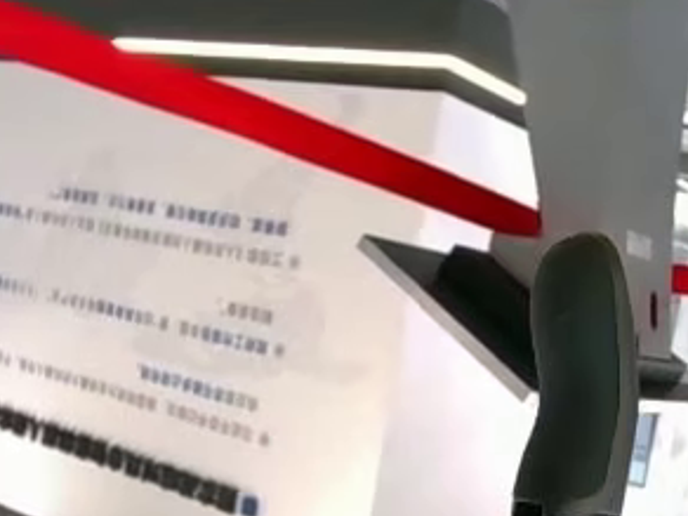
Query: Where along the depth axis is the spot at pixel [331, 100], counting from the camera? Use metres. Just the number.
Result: 3.618
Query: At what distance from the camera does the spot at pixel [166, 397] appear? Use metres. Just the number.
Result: 4.011
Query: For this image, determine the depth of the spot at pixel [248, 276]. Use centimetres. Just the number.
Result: 381.4
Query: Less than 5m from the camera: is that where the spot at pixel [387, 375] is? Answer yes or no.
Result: Yes
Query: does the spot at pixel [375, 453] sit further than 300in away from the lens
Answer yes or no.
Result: No
